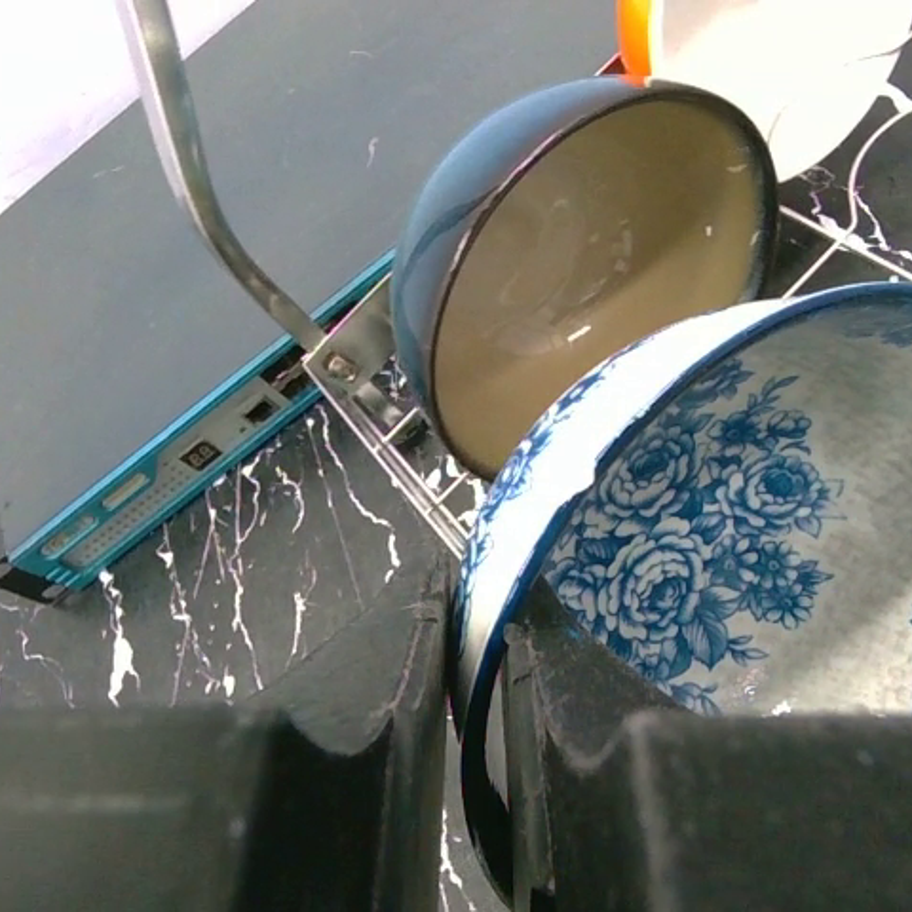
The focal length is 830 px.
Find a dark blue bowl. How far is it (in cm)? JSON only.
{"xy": [591, 247], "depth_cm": 25.1}
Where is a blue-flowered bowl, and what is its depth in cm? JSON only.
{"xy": [800, 513], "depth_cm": 17.2}
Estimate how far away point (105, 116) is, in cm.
57.0
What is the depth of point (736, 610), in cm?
17.9
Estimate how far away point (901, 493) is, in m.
0.161
